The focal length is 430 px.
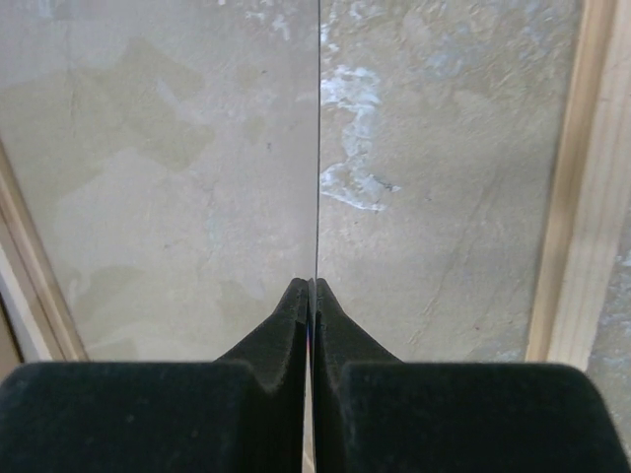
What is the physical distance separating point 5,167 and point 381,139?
0.771 feet

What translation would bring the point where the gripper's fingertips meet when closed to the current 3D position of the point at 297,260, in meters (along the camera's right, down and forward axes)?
(-0.007, -0.006, 0.064)

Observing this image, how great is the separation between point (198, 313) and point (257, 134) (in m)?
0.121

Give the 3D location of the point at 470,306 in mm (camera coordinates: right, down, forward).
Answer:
(69, 31, 190)

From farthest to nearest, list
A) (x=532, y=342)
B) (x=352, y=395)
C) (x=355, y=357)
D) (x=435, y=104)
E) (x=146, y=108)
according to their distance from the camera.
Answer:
1. (x=146, y=108)
2. (x=532, y=342)
3. (x=435, y=104)
4. (x=355, y=357)
5. (x=352, y=395)

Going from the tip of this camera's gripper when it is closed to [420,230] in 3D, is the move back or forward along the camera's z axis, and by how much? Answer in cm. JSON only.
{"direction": "forward", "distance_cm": 3.4}

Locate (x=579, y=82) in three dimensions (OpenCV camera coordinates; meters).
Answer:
(0.087, -0.051, 0.141)

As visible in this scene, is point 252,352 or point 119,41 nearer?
point 252,352

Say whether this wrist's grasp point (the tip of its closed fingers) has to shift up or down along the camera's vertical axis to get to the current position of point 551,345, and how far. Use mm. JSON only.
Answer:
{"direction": "down", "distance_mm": 29}

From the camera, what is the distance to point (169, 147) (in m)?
0.212

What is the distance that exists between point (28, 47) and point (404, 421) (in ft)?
0.864

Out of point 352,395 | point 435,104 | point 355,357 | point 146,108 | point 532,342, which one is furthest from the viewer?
point 146,108

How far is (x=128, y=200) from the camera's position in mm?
237

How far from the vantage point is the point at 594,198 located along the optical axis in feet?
0.505

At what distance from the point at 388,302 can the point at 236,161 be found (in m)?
0.098

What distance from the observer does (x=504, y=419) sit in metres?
0.031

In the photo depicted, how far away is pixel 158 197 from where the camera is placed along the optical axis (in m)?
0.228

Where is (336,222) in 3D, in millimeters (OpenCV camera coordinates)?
(10, -6, 196)

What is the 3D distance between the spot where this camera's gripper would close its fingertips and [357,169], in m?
0.059

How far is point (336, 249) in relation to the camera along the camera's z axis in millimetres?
202

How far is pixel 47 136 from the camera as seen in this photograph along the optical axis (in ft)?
0.779

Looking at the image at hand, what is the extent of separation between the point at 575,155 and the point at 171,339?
244 mm

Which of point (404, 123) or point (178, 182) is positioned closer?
point (404, 123)

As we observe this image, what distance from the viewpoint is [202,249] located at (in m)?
0.233

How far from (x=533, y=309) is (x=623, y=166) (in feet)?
0.217

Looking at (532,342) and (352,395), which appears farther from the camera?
(532,342)

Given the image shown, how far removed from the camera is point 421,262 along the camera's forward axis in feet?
0.622
